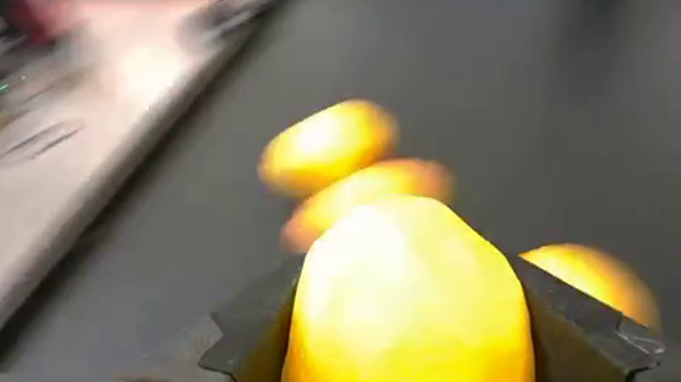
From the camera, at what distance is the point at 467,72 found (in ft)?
1.429

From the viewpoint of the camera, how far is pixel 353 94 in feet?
1.465

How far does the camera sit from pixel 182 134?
17.96 inches

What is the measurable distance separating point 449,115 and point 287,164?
0.488 feet

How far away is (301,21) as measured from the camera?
560 mm

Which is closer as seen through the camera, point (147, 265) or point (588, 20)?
point (147, 265)

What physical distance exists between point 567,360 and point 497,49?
43.0 centimetres

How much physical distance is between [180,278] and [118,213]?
10.1 centimetres

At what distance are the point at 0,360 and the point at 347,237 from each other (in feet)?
1.129

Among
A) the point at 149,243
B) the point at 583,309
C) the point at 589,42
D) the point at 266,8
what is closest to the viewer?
the point at 583,309

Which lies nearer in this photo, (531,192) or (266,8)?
(531,192)

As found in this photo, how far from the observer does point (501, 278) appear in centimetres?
8.1

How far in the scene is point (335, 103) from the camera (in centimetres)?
44.3

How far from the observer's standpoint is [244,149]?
0.422m

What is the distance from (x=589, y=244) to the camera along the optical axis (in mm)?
294

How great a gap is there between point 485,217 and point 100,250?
0.289 meters

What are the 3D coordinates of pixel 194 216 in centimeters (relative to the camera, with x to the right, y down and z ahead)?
(-11.4, 2.0, 38.0)

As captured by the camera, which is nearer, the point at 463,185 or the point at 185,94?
the point at 463,185

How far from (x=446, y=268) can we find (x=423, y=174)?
288 millimetres

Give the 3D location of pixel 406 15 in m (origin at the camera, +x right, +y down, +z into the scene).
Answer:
(0.073, -0.192, 0.525)

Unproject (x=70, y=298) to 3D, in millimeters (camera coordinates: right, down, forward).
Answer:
(-193, 77, 348)

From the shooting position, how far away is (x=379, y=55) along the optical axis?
0.480m

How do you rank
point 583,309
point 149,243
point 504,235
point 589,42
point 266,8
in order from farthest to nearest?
point 266,8 > point 589,42 > point 149,243 > point 504,235 > point 583,309
